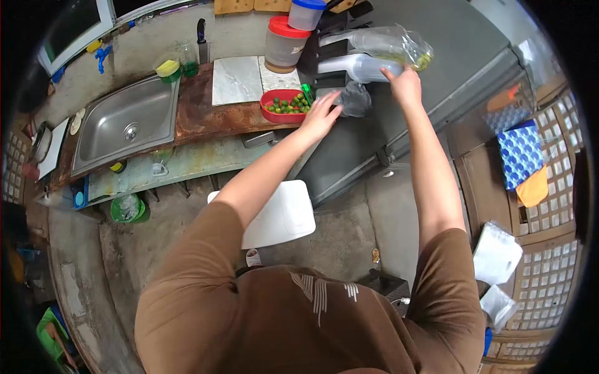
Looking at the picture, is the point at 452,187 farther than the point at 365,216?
No

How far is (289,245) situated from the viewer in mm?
1472

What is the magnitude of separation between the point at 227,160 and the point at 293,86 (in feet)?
1.64

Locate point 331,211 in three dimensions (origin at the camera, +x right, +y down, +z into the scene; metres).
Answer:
(0.296, 0.132, 1.680)

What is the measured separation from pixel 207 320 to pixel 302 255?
142.8 cm

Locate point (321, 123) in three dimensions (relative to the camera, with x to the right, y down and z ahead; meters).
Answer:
(0.054, -0.163, 0.405)

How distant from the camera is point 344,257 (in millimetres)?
1620

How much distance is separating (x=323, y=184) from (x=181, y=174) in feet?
2.62

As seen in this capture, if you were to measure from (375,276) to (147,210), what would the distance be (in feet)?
7.37

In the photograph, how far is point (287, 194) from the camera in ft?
3.76

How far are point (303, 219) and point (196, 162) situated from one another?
688mm

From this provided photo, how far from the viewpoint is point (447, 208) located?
0.25 metres

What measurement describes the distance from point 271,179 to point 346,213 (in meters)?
1.43

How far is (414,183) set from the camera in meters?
0.31

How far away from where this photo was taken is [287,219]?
1114mm

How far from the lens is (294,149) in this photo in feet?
1.32

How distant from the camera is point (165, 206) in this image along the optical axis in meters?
1.35

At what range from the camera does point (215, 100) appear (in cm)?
59.5

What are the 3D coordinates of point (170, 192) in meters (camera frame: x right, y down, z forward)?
(-1.047, -0.031, 1.326)
